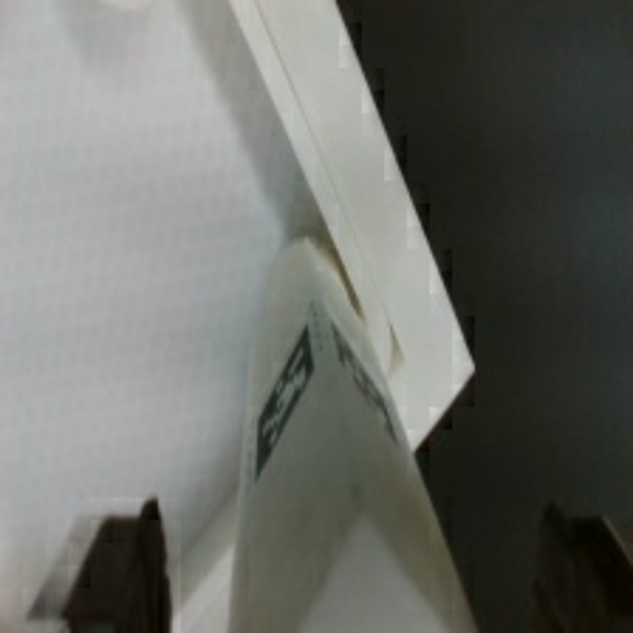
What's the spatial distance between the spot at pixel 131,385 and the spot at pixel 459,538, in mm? It's about 153 mm.
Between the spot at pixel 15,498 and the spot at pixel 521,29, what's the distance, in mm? About 235 mm apart.
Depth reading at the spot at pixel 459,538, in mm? Estimated at 213 mm.
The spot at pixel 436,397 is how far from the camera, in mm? 173 mm or so.
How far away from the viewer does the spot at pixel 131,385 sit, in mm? The spot at pixel 131,385 sits about 184 mm away.
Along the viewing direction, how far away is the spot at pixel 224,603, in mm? Somewhere near 180 mm.
